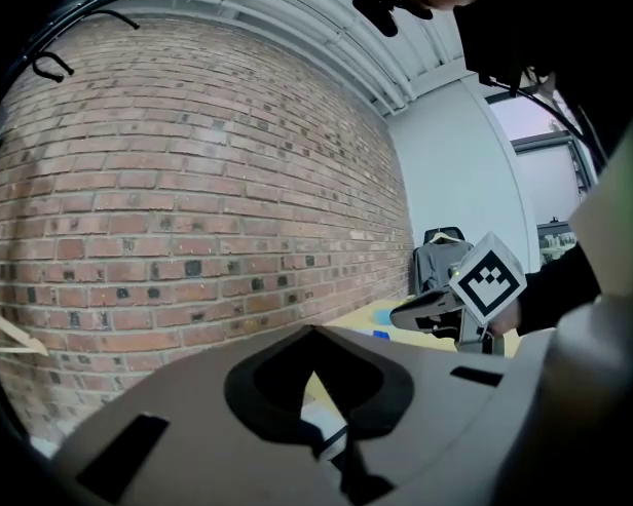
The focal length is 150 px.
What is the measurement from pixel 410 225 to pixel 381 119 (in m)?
1.31

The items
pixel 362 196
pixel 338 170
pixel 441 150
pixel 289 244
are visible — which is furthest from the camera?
pixel 441 150

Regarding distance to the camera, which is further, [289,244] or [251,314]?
[289,244]

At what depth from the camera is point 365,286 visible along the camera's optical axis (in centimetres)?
79.3

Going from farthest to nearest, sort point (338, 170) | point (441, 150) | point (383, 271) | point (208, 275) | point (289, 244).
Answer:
point (441, 150) > point (383, 271) > point (338, 170) > point (289, 244) > point (208, 275)

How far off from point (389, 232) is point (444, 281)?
0.60 meters

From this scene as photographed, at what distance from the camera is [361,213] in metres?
0.82

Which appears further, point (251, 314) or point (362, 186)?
point (362, 186)

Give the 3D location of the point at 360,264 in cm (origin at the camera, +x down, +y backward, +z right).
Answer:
(5.8, -77.4, 22.3)

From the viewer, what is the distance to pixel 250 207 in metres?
0.44

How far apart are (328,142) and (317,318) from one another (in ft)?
2.79

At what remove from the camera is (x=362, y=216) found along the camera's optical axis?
82.9cm

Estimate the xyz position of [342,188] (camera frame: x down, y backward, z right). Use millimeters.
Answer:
(-324, -737, 132)

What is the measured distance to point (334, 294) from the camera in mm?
640

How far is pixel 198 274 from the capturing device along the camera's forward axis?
335 mm

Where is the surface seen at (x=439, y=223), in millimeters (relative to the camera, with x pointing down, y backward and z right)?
(-288, -1282, 1199)

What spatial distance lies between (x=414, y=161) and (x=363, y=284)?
154.0 centimetres

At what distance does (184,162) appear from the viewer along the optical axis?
0.31m

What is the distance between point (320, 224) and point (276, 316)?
382mm

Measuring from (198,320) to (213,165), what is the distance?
43.6 cm

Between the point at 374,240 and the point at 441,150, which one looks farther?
the point at 441,150

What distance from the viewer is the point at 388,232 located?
1.04m

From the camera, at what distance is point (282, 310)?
1.578ft
